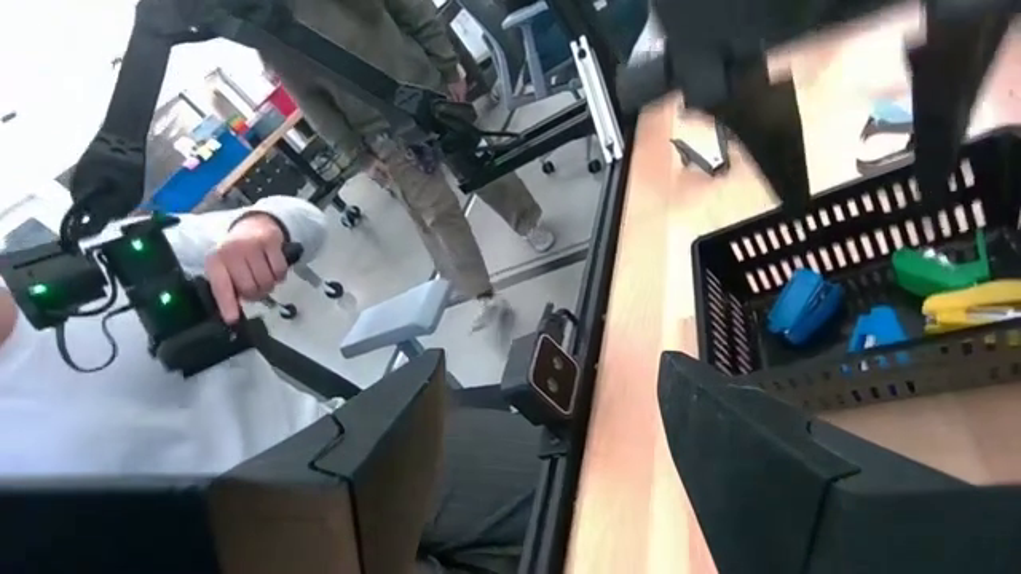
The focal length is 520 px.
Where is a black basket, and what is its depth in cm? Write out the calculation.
Location: (867, 220)
Edge pixels: (851, 182), (885, 401)
Size in pixels = sqrt((885 - 851)**2 + (401 - 182)**2) = 222 px
Real size ~ 11.2 cm
Distance from the camera = focal length * real size / size in pixels = 520 * 11.2 / 222 = 26.2 cm
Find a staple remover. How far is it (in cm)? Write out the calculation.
Location: (806, 305)
Edge pixels: (787, 339), (822, 278)
Size in pixels = sqrt((822 - 787)**2 + (339 - 278)**2) = 70 px
Real size ~ 3.8 cm
Distance from the camera = focal length * real size / size in pixels = 520 * 3.8 / 70 = 28.2 cm
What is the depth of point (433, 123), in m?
0.723
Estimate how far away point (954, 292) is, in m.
0.236
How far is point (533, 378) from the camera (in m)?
0.323
